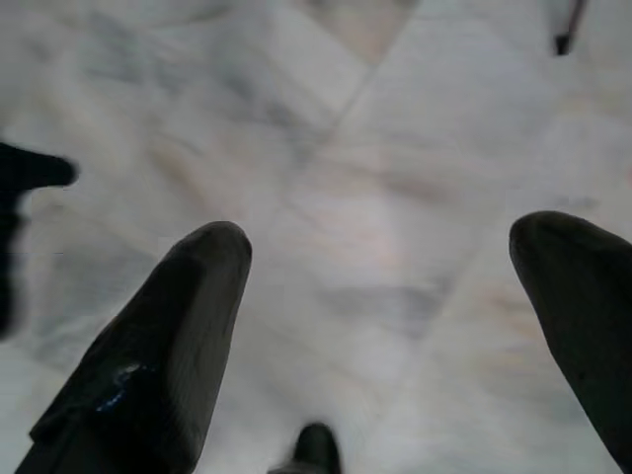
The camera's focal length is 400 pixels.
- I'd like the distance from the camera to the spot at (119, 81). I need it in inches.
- Depth: 30.6 in.
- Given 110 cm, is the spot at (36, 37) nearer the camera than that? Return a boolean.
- True
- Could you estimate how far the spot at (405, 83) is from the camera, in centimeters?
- 75.4 cm from the camera.
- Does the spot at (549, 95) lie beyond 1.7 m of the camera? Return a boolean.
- False
